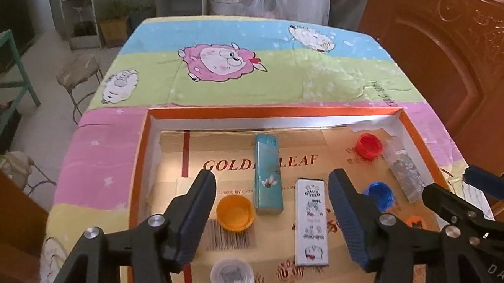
Input: To grasp the teal lighter at (268, 174), what opening width is needed? Answer in a sentence.
Output: I'd say 2 centimeters.
Input: From the camera, how far is the orange bottle cap at (235, 212)? Answer in a sentence.
Output: It's roughly 17 centimeters from the lens.
Input: How far is it from the orange bottle cap at (235, 212) over to the teal lighter at (268, 174)? Answer in a sentence.
Output: I get 5 centimeters.
Input: How far from the camera would you say the white printed rectangular case at (312, 222) is? Tell me briefly.
Output: Looks like 17 centimeters.
